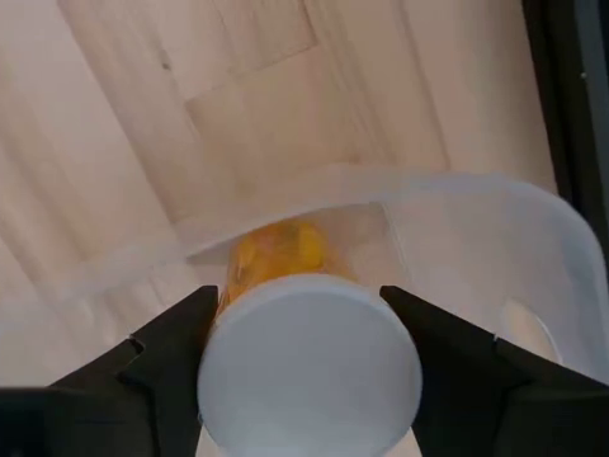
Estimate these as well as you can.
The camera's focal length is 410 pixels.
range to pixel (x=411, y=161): 15 cm
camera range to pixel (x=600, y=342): 17 cm
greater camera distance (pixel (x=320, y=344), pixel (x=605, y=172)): Pixel (x=605, y=172)
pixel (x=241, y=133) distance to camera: 14 cm
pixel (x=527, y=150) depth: 16 cm
